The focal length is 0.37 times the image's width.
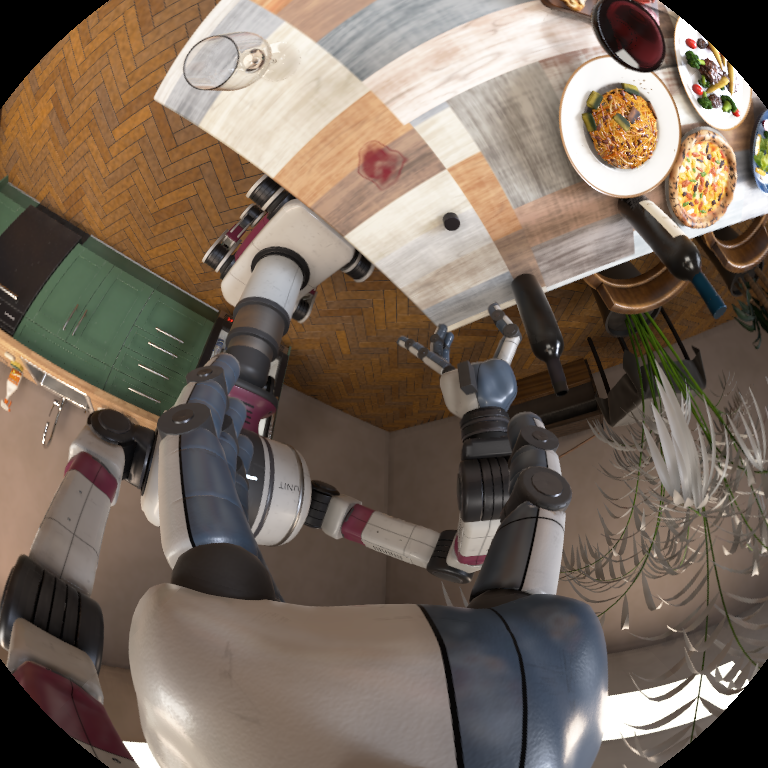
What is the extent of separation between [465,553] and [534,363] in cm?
222.4

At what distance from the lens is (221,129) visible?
0.948 feet

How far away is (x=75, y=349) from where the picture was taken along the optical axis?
83.6 centimetres

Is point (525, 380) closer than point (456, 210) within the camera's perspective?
No

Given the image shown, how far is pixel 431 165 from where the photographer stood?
0.382 m

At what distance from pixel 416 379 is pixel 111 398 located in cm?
225.9

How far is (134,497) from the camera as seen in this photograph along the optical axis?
1.279m

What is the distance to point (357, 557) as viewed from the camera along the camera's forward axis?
103.73 inches

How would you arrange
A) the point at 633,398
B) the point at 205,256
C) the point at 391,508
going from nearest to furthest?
the point at 205,256 < the point at 633,398 < the point at 391,508

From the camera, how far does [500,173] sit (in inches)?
14.86

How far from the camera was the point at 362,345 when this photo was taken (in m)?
2.081

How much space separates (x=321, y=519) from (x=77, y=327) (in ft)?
5.199

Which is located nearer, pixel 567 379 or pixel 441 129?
pixel 441 129

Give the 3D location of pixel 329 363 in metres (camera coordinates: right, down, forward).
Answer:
(-0.448, -0.168, 2.305)

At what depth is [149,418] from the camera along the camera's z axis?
1.112 metres

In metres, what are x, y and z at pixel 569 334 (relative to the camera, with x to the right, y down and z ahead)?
(1.413, -0.377, 1.829)

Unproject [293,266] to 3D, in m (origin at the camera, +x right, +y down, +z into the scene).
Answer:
(-0.263, -0.341, 0.751)

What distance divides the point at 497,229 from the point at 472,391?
0.392 m

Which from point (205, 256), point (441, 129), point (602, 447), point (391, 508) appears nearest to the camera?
point (441, 129)

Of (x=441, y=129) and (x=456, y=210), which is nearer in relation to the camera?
(x=441, y=129)

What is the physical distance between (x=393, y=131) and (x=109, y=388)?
5.345 feet

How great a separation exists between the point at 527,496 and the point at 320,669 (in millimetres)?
81

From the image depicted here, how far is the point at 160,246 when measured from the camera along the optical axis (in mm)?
1182
